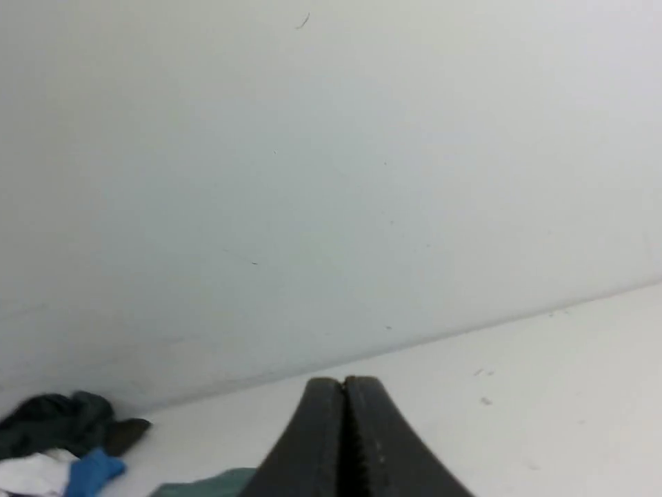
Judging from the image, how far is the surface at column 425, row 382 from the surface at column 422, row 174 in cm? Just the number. 25.7
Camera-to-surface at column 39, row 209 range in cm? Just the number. 82.3
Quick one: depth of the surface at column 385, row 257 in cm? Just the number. 82.7
